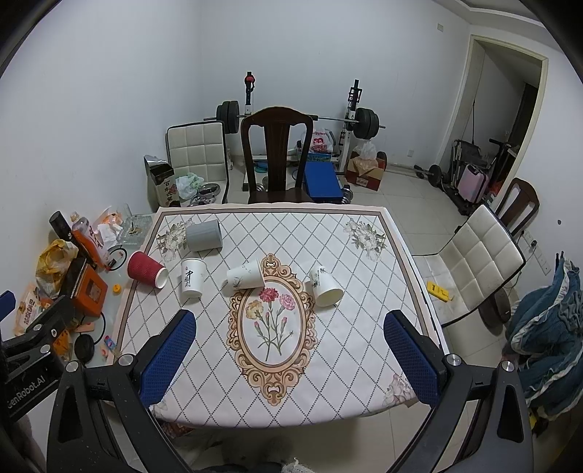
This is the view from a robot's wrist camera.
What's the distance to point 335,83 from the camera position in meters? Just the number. 1.808
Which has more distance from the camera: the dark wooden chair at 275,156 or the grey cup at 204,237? dark wooden chair
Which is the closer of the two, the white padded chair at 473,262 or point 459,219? white padded chair at 473,262
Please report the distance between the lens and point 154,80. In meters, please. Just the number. 0.870
